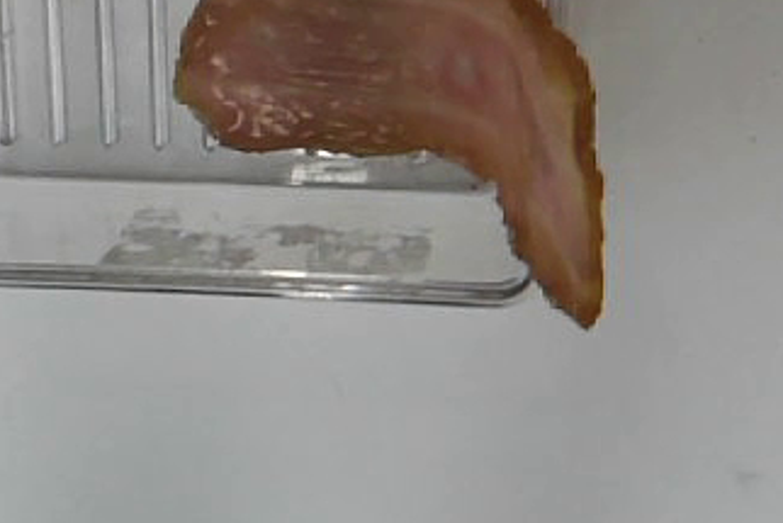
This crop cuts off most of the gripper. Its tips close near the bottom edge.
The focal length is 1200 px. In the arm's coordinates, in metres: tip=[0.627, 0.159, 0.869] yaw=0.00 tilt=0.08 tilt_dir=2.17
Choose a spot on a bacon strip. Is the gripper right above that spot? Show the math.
Bacon strip: at (400, 83)
Going straight down, the gripper lands at: (459, 162)
Gap right in the image ≈ -0.013 m
Gap up in the image ≈ 0.015 m
Image right, in the arm's axes = (cos(yaw), sin(yaw)) = (cos(0.00), sin(0.00)) = (1.000, 0.000)
Image up, in the arm's axes = (-sin(yaw), cos(yaw)) = (0.000, 1.000)
Move = gap right · image right + gap up · image up = -0.013 · (1.000, 0.000) + 0.015 · (0.000, 1.000) = (-0.013, 0.015) m
Goal = tip + move = (0.627, 0.159) + (-0.013, 0.015) = (0.614, 0.174) m
Distance to move = √((-0.013)² + 0.015²) = 0.01985 m
Lined up (within 0.02 m)? 0.01985 < 0.02, so yes
